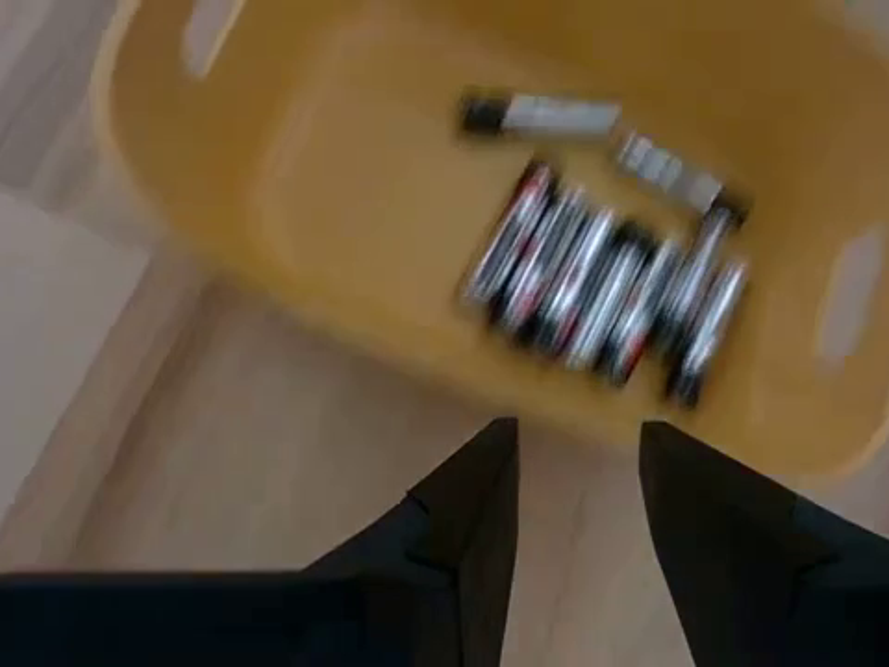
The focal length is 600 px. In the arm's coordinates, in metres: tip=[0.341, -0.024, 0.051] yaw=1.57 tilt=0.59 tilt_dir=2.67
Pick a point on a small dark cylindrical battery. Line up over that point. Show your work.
Small dark cylindrical battery: at (495, 112)
Where the gripper would land: (504, 445)
Error right in the image ≈ -0.005 m
Error up in the image ≈ 0.091 m
Image right, in the arm's axes = (cos(yaw), sin(yaw)) = (cos(1.57), sin(1.57)) = (0.001, 1.000)
Image up, in the arm's axes = (-sin(yaw), cos(yaw)) = (-1.000, 0.001)
Move = error right * image right + error up * image up = -0.005 * (0.001, 1.000) + 0.091 * (-1.000, 0.001) = (-0.091, -0.005) m
New position = tip + move = (0.341, -0.024) + (-0.091, -0.005) = (0.250, -0.029) m
Length of the move = sqrt((-0.091)^2 + (-0.005)^2) = 0.091 m
Lined up to begin with (within 0.02 m)? 0.091 >= 0.02, so no
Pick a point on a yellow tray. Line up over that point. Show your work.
Yellow tray: at (293, 156)
Where the gripper would land: (504, 445)
Error right in the image ≈ -0.057 m
Error up in the image ≈ 0.073 m
Image right, in the arm's axes = (cos(yaw), sin(yaw)) = (cos(1.57), sin(1.57)) = (0.001, 1.000)
Image up, in the arm's axes = (-sin(yaw), cos(yaw)) = (-1.000, 0.001)
Move = error right * image right + error up * image up = -0.057 * (0.001, 1.000) + 0.073 * (-1.000, 0.001) = (-0.073, -0.057) m
New position = tip + move = (0.341, -0.024) + (-0.073, -0.057) = (0.268, -0.081) m
Length of the move = sqrt((-0.073)^2 + (-0.057)^2) = 0.093 m
Lined up to begin with (within 0.02 m)? 0.093 >= 0.02, so no
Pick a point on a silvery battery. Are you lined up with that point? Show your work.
Silvery battery: at (538, 182)
Where the gripper would land: (504, 445)
Error right in the image ≈ 0.007 m
Error up in the image ≈ 0.071 m
Image right, in the arm's axes = (cos(yaw), sin(yaw)) = (cos(1.57), sin(1.57)) = (0.001, 1.000)
Image up, in the arm's axes = (-sin(yaw), cos(yaw)) = (-1.000, 0.001)
Move = error right * image right + error up * image up = 0.007 * (0.001, 1.000) + 0.071 * (-1.000, 0.001) = (-0.071, 0.007) m
New position = tip + move = (0.341, -0.024) + (-0.071, 0.007) = (0.270, -0.017) m
Length of the move = sqrt((-0.071)^2 + 0.007^2) = 0.071 m
Lined up (within 0.02 m)? 0.071 >= 0.02, so no
